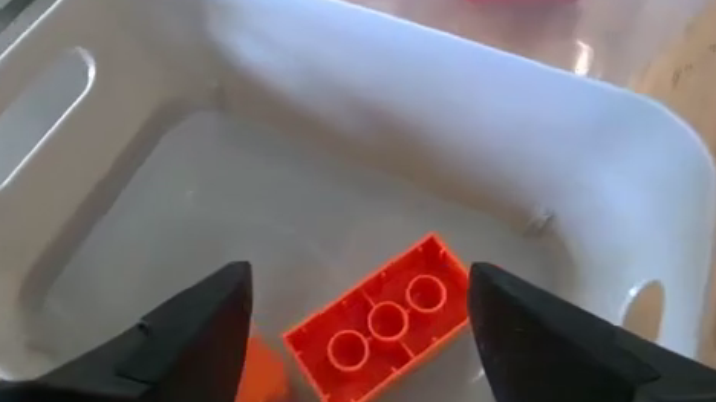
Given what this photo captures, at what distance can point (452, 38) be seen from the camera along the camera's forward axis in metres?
0.146

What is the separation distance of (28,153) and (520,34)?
20.4cm

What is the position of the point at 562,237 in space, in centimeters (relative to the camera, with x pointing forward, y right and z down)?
(19.4, 7.7, 1.4)

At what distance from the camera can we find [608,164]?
0.152 meters

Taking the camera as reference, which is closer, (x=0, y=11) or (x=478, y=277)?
(x=478, y=277)

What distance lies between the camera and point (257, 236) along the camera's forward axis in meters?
0.200

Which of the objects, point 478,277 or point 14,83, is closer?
point 478,277

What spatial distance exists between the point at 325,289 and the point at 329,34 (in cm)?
9.3

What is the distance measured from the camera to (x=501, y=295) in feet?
0.307

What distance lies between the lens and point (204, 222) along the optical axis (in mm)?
202

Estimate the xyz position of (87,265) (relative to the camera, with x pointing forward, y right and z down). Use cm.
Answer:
(19.2, -10.9, 2.6)

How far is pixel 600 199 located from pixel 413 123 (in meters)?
0.066

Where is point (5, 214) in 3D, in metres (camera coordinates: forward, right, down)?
(0.157, -0.119, 0.005)

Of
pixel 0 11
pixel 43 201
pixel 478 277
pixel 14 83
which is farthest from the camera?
pixel 0 11

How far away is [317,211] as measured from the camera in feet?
0.674

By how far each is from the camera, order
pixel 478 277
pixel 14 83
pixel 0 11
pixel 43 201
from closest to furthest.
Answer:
pixel 478 277
pixel 14 83
pixel 43 201
pixel 0 11

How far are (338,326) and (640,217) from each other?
0.095 meters

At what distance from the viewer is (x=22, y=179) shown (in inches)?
6.31

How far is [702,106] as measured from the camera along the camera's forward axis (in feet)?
0.774

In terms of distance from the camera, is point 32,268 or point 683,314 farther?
point 32,268

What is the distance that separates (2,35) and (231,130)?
1.687m

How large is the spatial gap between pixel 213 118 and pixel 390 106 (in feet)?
0.293

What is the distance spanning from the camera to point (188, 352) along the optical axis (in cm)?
6.5
